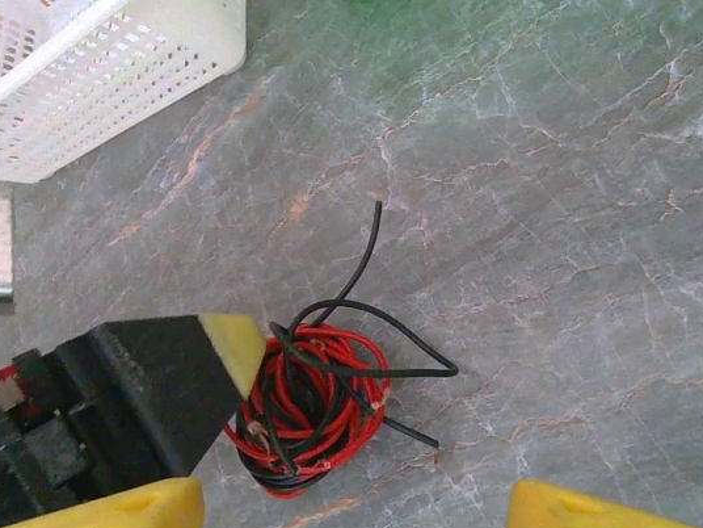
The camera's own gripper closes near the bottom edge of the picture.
how far to strafe and how far to raise or lower to aim at the white basket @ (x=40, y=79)
A rough figure will do. Reply in plain English. Move 8 inches to the left and 3 inches up to align with the white basket.
how far ahead of the gripper tips is the white basket along its axis
A rough figure will do. Reply in plain English. Still 11 inches.
